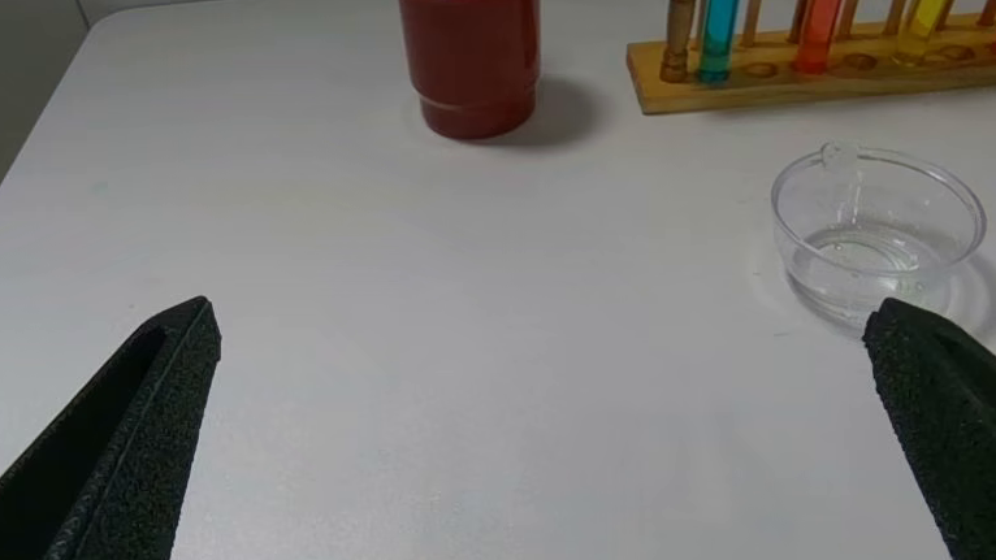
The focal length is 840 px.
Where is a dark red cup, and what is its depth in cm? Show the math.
Location: (467, 33)
Edges: (405, 50), (537, 27)
Size in pixels = √((537 - 405)² + (50 - 27)²) = 134 px
True size ≈ 7.4 cm
Distance = focal length × true size / size in pixels = 840 × 7.4 / 134 = 46.4 cm
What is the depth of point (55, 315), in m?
0.42
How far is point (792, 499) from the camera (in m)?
0.32
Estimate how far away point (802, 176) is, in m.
0.43
